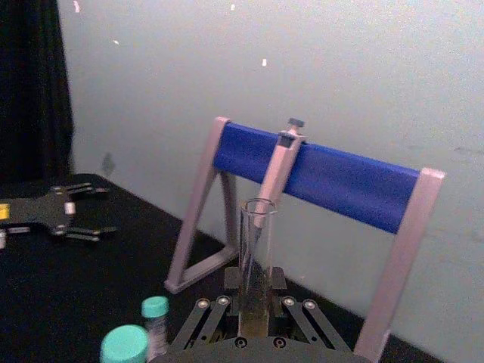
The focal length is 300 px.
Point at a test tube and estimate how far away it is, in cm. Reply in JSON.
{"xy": [249, 321], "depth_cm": 14.3}
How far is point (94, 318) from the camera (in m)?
0.401
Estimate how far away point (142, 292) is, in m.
0.463
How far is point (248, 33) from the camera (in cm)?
50.2
